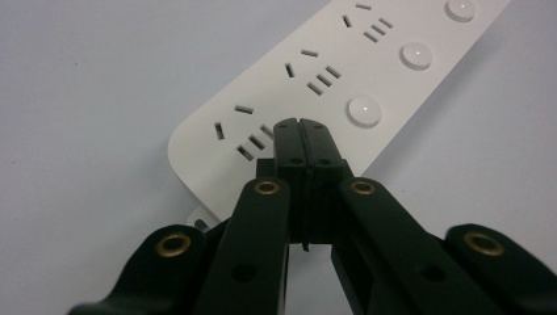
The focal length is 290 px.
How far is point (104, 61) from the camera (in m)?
0.164
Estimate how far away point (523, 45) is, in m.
0.183
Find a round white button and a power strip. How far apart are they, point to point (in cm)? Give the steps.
Round white button: at (417, 55), depth ≈ 13.5 cm
Power strip: at (352, 72), depth ≈ 13.1 cm
Offset in the image plane ≈ 3.3 cm
Depth offset = 13.5 − 13.1 = 0.4 cm
Straight-line distance = √(offset in the image plane² + depth offset²) = √(3.3² + 0.4²) = 3.3 cm
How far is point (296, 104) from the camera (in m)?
0.123
